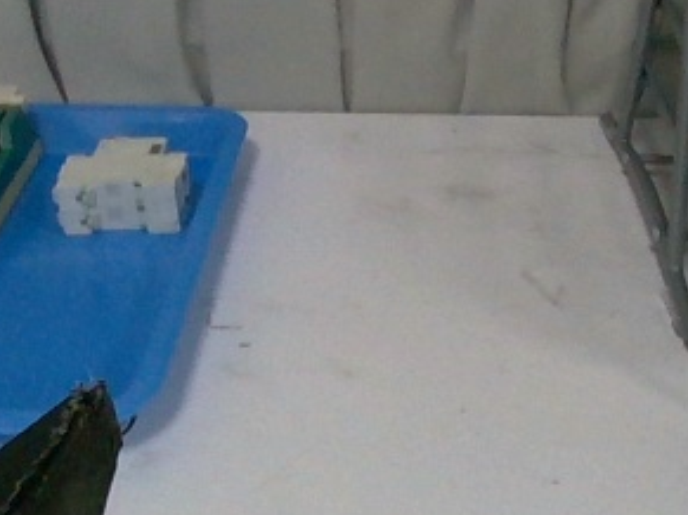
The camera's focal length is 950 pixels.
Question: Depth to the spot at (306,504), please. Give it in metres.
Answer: 0.426 m

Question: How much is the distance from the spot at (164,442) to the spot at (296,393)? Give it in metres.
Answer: 0.070 m

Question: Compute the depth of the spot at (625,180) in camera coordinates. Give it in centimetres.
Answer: 65.6 cm

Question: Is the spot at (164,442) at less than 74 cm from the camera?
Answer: yes

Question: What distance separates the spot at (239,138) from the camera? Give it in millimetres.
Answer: 657 mm

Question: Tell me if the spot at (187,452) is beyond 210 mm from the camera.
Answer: yes

